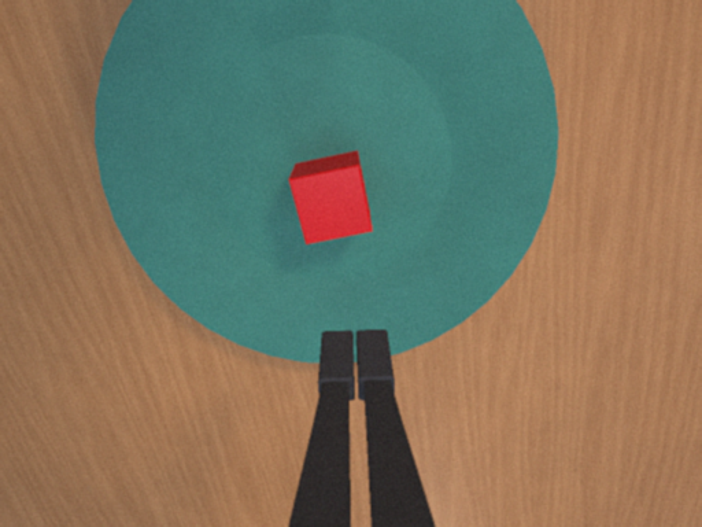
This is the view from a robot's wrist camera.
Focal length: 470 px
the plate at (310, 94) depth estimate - 22.9cm
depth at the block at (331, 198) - 21.8cm
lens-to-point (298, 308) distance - 27.2cm
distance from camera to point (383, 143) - 24.0cm
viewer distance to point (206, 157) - 24.2cm
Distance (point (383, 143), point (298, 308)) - 10.3cm
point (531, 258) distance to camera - 27.1cm
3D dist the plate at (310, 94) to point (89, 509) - 34.5cm
